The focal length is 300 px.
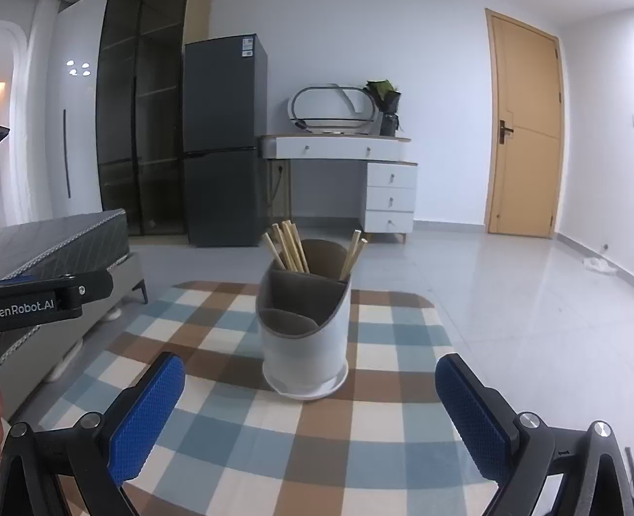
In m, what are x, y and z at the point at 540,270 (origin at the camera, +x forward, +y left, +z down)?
(1.655, -1.530, 0.070)

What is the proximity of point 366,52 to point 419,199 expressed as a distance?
1276 mm

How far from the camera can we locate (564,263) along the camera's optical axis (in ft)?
5.867

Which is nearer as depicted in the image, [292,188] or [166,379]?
[166,379]

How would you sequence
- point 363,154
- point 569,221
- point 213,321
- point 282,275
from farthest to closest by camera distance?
point 569,221, point 363,154, point 213,321, point 282,275

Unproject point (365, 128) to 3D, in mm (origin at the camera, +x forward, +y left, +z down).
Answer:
(2115, -371, -977)

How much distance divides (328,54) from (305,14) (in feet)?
1.378

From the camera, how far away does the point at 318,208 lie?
241.2 centimetres

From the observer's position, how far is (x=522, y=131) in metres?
2.079

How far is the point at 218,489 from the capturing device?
0.732 ft

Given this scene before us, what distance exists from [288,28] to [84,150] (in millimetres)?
1869

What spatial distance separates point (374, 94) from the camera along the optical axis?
1934mm

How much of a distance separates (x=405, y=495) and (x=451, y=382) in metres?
0.231

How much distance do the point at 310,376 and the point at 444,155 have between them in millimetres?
2366

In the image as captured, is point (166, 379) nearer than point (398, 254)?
Yes

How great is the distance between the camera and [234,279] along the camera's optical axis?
1499 mm

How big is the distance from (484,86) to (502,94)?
0.189 m

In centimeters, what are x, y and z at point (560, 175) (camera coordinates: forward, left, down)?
(219.1, -241.5, -84.2)

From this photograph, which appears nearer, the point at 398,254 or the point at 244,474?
the point at 244,474

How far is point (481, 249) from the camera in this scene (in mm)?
2029

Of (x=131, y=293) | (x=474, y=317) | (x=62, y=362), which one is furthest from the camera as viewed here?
(x=131, y=293)

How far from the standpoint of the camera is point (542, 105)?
1959 millimetres

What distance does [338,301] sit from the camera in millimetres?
345
